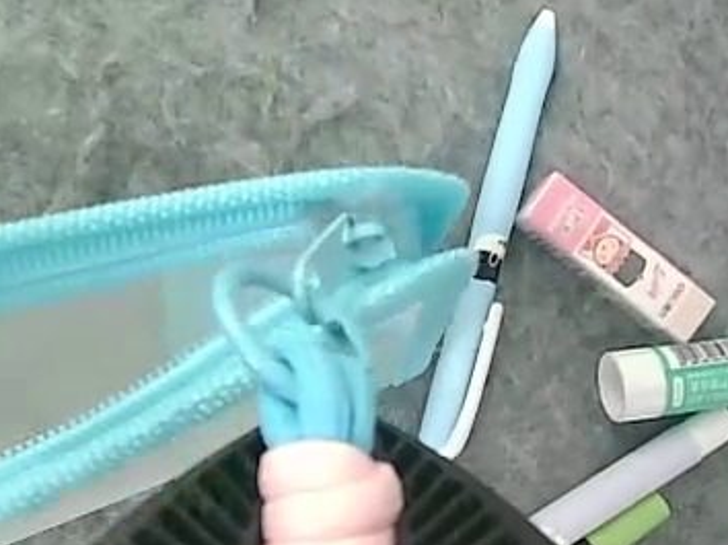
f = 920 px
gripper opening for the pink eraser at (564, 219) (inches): 0.7
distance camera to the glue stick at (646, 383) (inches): 9.9
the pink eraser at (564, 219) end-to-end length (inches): 2.3
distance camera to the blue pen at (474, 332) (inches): 10.1
